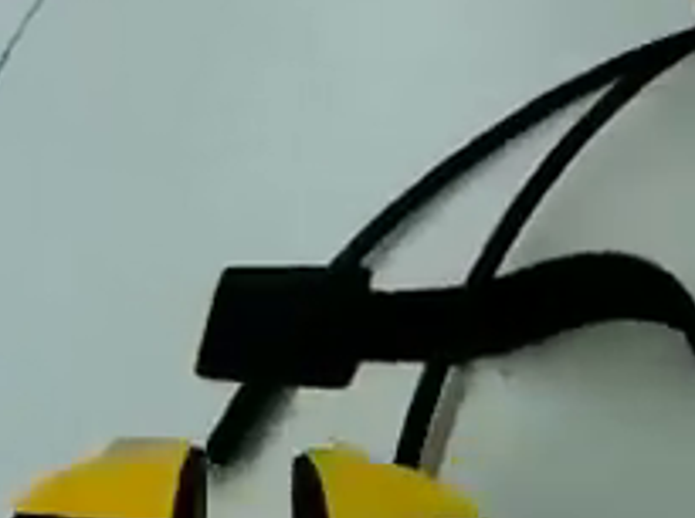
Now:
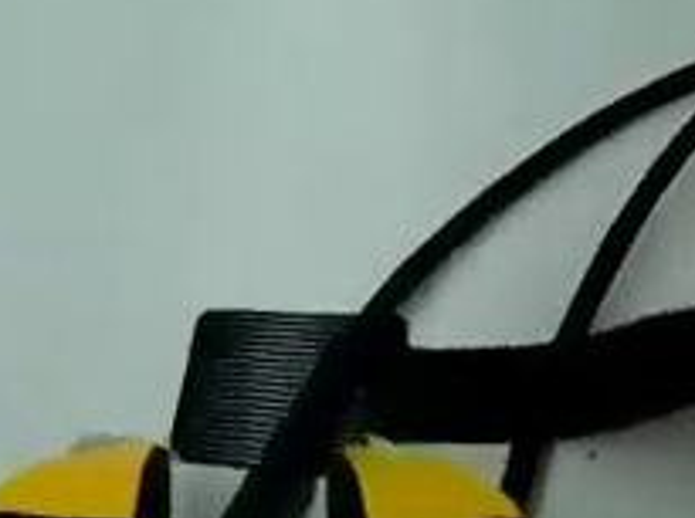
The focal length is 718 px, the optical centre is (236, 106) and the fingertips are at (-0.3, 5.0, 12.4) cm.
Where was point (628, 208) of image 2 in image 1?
[537, 176]
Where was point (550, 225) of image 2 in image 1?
[488, 190]
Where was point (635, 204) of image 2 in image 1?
[543, 173]
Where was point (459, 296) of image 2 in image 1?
[410, 250]
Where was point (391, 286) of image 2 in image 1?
[357, 242]
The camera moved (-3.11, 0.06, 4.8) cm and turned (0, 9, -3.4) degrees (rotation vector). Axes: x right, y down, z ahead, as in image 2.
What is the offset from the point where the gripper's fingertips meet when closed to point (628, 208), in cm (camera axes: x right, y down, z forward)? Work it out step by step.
Match in image 1: (537, 176)
Lens distortion: too large to triangulate
Estimated depth: about 13.3 cm
Right of the camera: about 8.2 cm
Down from the camera: about 2.1 cm
From the fingertips = (right, down, depth) - fingertips = (8.2, 2.1, 13.3) - (-0.3, 5.0, 12.4) = (8.5, -2.9, 0.9) cm
Between the fingers? no
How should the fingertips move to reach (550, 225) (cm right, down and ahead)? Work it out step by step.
Match in image 1: (488, 190)
Lens distortion: noticeable, but triangulation still works here
With the camera's turn undone = (488, 190) rotated by (0, -9, 3.4) degrees = (362, 198)
Parallax in x = 362 - 550 = -188 px
Pixels from centre = 362 - 236 = 126 px
Depth = (focal length * move right - pixels from centre * move ahead) / parallax = (718 * (-3.11) - 126 * 4.8) / (-188) = (-2232.98 - 604.8) / (-188) = -2837.78 / (-188) = 15.1 cm
Right of the camera: about 7.2 cm
Down from the camera: about 2.7 cm
From the fingertips = (right, down, depth) - fingertips = (7.2, 2.7, 15.1) - (-0.3, 5.0, 12.4) = (7.5, -2.3, 2.7) cm
Between the fingers? no
